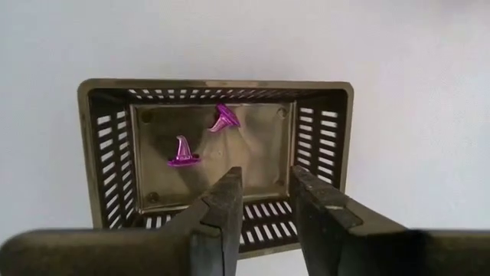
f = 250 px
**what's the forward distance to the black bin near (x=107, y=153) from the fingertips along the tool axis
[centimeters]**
3.1 cm.

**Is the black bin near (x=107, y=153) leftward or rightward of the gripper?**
Left.

